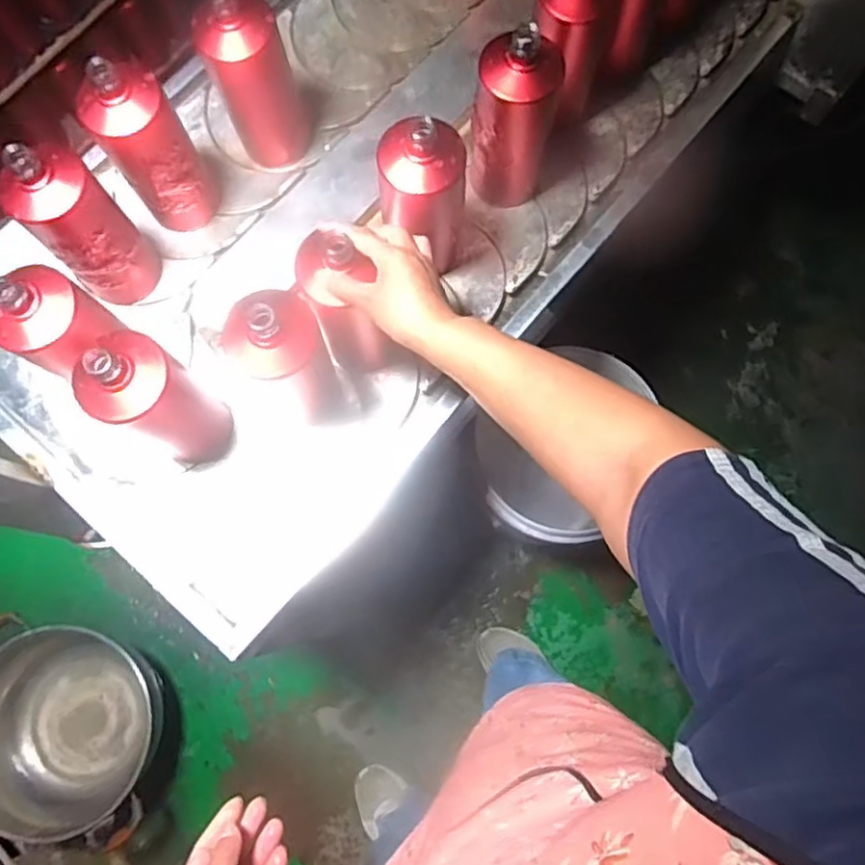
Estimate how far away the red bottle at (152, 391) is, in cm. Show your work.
Endpoints: (89, 349), (215, 462)
True size ≈ 16.0 cm
Size in pixels = √((215 − 89)² + (462 − 349)²) = 169 px
Focal length ≈ 690 px
Depth = focal length × true size ÷ size in pixels = 690 × 16.0 ÷ 169 = 65.3 cm
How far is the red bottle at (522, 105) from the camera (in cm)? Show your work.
Endpoints: (525, 24), (505, 207)
True size ≈ 19.4 cm
Size in pixels = √((525 − 505)² + (207 − 24)²) = 184 px
Depth = focal length × true size ÷ size in pixels = 690 × 19.4 ÷ 184 = 72.7 cm
